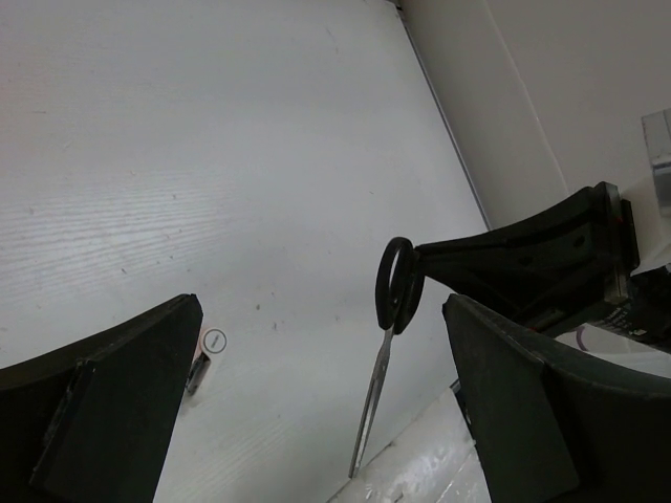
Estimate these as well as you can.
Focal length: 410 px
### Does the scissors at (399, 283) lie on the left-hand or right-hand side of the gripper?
Right.

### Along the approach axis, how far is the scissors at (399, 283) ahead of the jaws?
About 7.5 cm.

